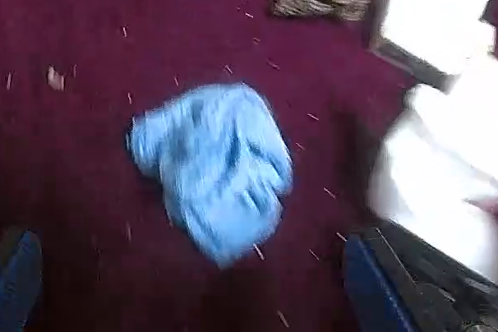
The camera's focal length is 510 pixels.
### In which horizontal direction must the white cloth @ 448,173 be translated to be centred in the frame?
Left

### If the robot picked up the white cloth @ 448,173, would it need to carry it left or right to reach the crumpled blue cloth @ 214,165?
Left

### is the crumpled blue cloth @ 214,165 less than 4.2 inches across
Yep

